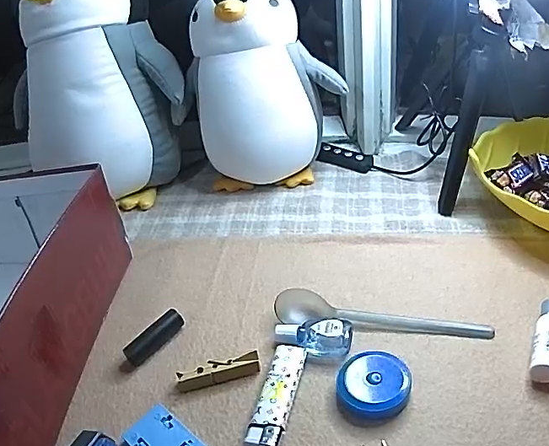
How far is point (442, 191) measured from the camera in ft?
1.588

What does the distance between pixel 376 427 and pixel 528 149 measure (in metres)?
0.367

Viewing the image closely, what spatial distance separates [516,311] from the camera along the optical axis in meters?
0.376

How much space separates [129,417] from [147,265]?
6.49 inches

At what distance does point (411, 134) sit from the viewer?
23.44 inches

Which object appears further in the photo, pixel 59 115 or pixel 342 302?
pixel 59 115

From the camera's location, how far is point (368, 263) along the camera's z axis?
1.448 ft

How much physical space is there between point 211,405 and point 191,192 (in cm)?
28.2

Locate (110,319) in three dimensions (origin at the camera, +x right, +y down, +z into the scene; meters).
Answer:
(-0.142, 0.079, 0.425)

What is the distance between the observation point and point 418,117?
0.599m

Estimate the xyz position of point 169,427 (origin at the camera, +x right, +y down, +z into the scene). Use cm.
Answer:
(-7.4, 13.4, 32.6)

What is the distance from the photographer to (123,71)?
0.501 metres

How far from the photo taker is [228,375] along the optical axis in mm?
357

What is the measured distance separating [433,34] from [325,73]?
0.434ft

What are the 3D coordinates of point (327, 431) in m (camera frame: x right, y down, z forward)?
(0.033, 0.135, 0.317)

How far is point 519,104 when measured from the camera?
57.7 cm

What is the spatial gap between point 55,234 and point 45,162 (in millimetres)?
219

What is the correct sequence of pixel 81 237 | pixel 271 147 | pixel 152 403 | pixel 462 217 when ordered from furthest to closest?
pixel 271 147 → pixel 462 217 → pixel 81 237 → pixel 152 403

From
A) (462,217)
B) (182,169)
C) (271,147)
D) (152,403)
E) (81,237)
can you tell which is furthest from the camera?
(182,169)

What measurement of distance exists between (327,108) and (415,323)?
33.5 cm

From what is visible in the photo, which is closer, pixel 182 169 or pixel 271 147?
pixel 271 147

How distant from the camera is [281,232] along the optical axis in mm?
493

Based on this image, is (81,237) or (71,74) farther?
(71,74)
